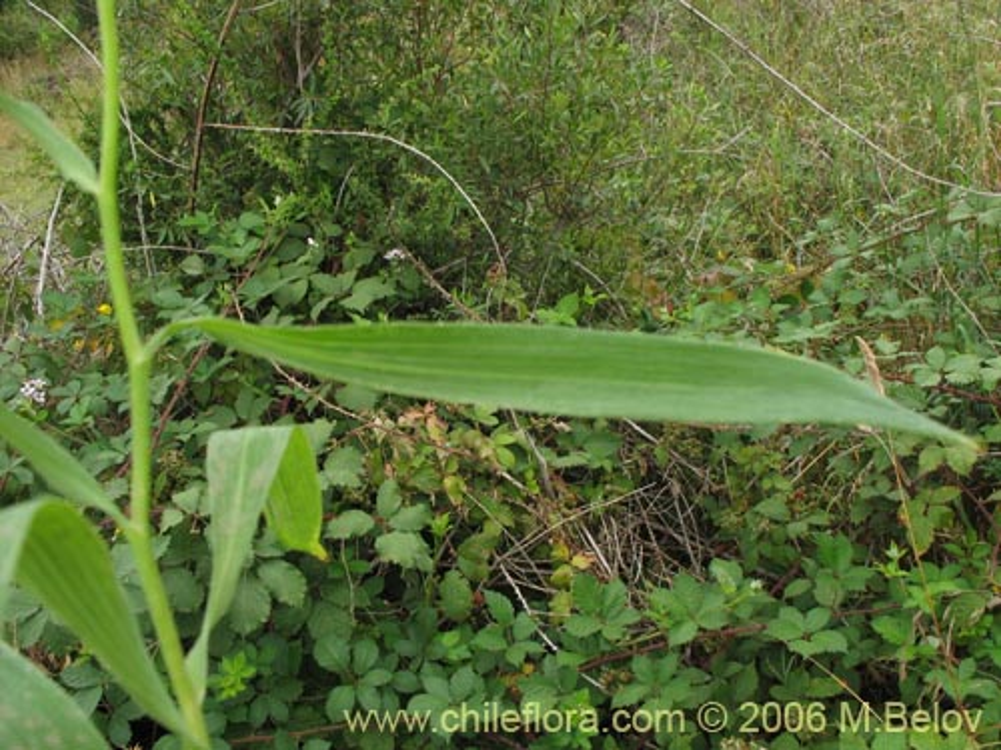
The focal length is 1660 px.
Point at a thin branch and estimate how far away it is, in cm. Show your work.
Pixel: (379, 139)
Endpoints: (211, 123), (499, 243)
Size in pixels = √((499 - 211)² + (243 - 123)²) = 312 px
Actual size ≈ 63.8 cm
Distance from the camera = focal length · actual size / size in pixels = 1660 · 63.8 / 312 = 339.4 cm
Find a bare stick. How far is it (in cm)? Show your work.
Pixel: (47, 255)
Endpoints: (39, 317), (61, 185)
Size in pixels = √((61 - 39)² + (317 - 185)²) = 134 px
Actual size ≈ 30.1 cm
Distance from the camera = focal length · actual size / size in pixels = 1660 · 30.1 / 134 = 372.9 cm
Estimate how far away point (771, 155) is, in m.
4.950
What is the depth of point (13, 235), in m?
4.428
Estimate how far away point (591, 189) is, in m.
3.849
